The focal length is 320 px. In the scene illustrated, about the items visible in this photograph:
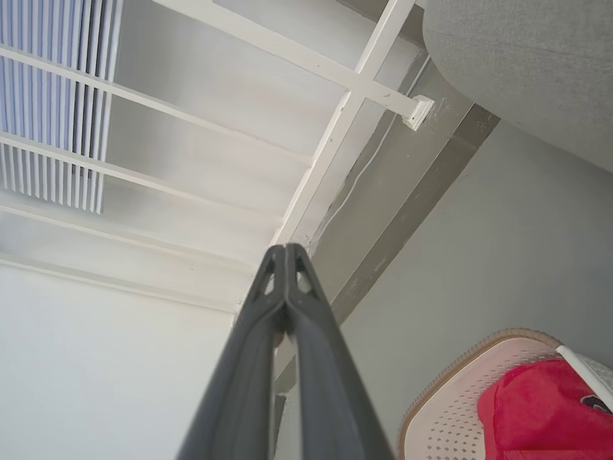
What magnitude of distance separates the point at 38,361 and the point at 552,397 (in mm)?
1151

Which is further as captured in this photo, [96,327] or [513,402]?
[96,327]

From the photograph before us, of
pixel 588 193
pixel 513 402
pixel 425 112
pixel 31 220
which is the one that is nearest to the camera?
pixel 513 402

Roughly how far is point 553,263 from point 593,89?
1.160 feet

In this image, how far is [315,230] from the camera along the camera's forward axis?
1.121 m

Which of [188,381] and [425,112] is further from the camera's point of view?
[188,381]

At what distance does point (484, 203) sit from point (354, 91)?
342 mm

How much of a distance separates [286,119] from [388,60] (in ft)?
1.053

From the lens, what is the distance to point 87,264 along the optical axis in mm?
897

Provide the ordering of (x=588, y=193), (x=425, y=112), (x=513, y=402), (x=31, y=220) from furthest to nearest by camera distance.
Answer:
(x=31, y=220), (x=425, y=112), (x=588, y=193), (x=513, y=402)

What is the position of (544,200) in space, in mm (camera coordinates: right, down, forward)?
(362, -45, 508)

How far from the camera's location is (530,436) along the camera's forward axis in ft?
1.156

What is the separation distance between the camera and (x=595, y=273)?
422 mm

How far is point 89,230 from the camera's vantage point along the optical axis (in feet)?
2.623

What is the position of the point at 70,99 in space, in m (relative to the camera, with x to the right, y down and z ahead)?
(-0.540, -0.301, 0.656)

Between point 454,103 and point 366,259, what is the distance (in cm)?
37.9

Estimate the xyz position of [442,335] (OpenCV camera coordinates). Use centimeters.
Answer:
(25.0, 19.7, 60.5)

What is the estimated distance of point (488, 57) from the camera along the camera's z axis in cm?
27.4

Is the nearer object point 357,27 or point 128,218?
point 357,27

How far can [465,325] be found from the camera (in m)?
0.568

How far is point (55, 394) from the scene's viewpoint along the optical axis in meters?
0.820

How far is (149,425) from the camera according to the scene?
921 millimetres

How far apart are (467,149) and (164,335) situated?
97.8cm
